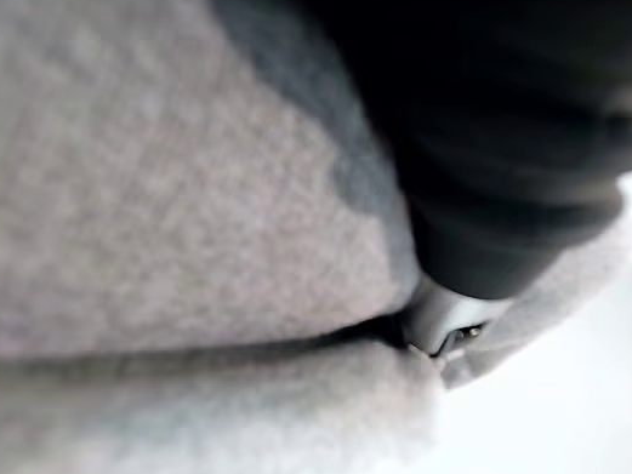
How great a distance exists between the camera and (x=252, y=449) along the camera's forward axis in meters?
0.063

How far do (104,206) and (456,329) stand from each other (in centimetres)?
7.2

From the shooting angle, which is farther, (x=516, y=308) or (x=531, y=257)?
(x=516, y=308)

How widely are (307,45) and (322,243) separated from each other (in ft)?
0.098

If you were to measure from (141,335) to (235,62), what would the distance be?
5.1 cm

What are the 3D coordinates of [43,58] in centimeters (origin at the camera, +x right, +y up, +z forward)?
(-3.0, 2.0, 4.5)

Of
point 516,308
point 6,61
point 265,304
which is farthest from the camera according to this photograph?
point 516,308

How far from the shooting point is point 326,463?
0.068m

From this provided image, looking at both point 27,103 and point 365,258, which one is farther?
point 365,258

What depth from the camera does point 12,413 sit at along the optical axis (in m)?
0.062

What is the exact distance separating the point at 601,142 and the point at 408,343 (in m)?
0.059

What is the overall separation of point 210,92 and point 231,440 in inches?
2.19

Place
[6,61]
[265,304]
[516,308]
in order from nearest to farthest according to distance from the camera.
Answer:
1. [6,61]
2. [265,304]
3. [516,308]

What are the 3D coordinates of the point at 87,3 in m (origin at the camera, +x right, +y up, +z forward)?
(-0.025, 0.026, 0.044)

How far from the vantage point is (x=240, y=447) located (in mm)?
62

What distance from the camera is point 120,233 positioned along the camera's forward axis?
0.053 metres

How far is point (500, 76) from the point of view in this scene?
50 millimetres

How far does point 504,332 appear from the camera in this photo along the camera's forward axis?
0.089 m

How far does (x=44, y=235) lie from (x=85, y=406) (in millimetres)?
37

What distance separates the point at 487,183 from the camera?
0.193ft

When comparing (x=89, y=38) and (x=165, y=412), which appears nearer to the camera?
(x=89, y=38)

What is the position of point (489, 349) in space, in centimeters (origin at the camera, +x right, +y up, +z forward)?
(4.7, -3.0, 9.4)

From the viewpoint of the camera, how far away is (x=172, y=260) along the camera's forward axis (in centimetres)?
5.7
